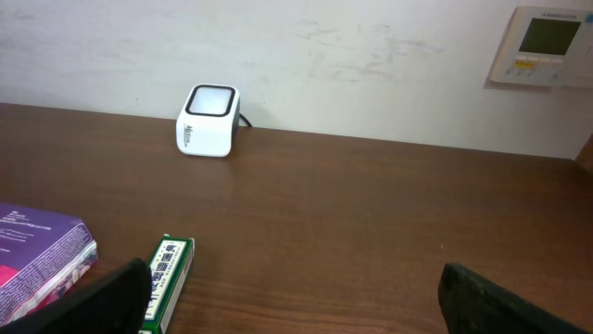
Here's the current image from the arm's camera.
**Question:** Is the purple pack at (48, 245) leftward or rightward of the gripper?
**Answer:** left

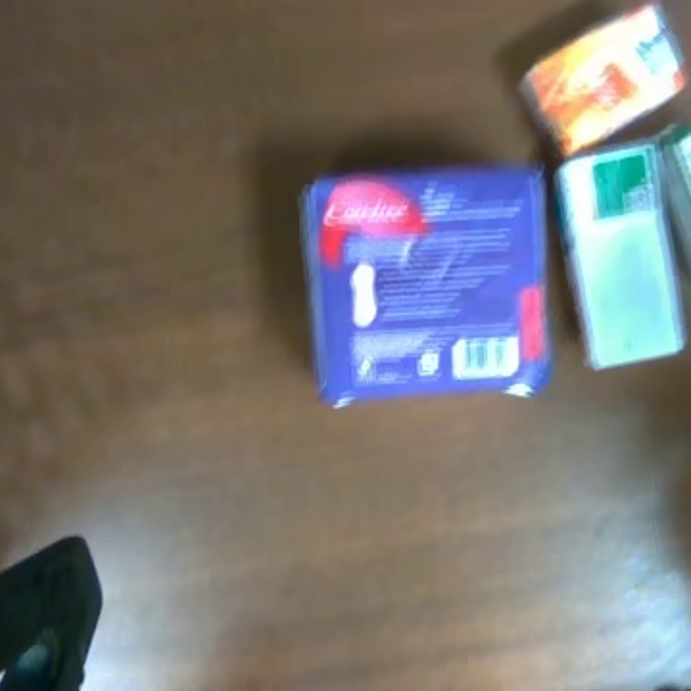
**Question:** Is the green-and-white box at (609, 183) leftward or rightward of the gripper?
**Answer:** right

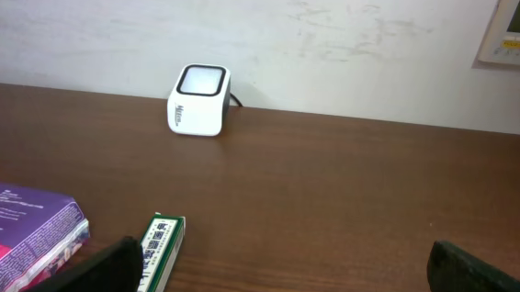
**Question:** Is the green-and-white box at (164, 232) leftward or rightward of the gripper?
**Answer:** left

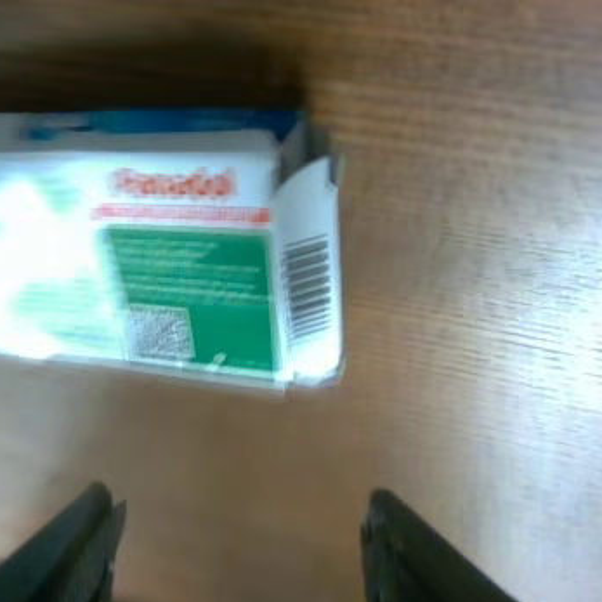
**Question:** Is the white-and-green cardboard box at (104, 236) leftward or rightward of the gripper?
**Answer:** left

